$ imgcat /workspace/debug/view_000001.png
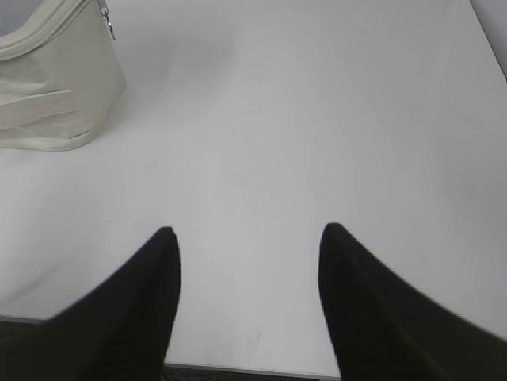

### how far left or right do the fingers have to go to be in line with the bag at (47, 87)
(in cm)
17.9 cm left

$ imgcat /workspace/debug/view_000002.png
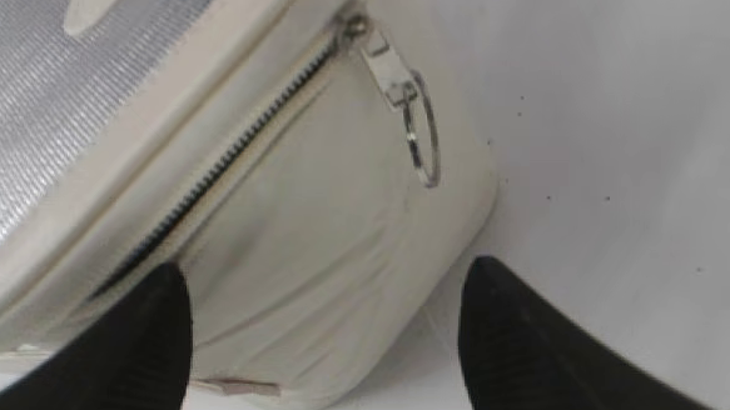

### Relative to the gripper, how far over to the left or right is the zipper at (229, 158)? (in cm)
1.8 cm left

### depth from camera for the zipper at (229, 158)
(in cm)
11.6 cm

